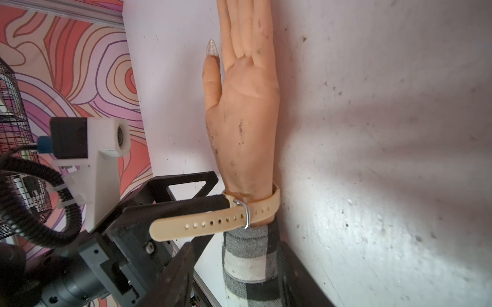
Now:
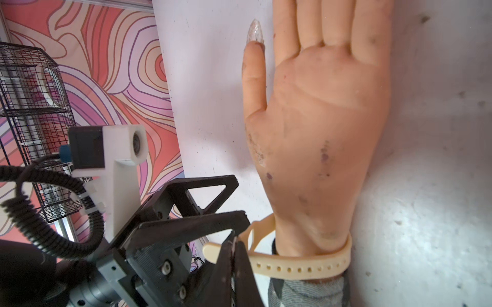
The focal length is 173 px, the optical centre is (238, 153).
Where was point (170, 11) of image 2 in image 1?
[140, 28]
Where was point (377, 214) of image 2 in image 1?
[297, 175]
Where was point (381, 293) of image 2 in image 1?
[307, 238]
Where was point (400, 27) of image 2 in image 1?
[293, 44]
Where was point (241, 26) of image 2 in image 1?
[201, 42]
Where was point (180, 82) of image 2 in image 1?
[150, 92]
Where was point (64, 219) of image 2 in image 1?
[11, 240]
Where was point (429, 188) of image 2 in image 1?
[320, 148]
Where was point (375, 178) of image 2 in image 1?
[293, 148]
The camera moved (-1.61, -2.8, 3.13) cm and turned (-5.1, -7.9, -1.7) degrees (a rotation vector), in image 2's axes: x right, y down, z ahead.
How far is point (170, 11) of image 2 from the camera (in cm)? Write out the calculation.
In image 1: (140, 28)
Lens distortion: small, but non-square pixels can throw off triangulation
Estimated depth ≈ 40.5 cm
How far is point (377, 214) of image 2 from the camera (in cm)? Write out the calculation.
In image 1: (297, 175)
Lens distortion: small
Corrected for the turn = (297, 175) rotated by (5.1, 7.9, 1.7) degrees = (324, 162)
Parallax in x = 324 - 377 = -53 px
Pixels from centre = 324 - 238 = 86 px
Depth = (focal length × move right - pixels from centre × move ahead) / parallax = (173 × (-1.61) - 86 × 3.13) / (-53) = (-278.53 - 269.18) / (-53) = -547.71 / (-53) = 10.3 cm
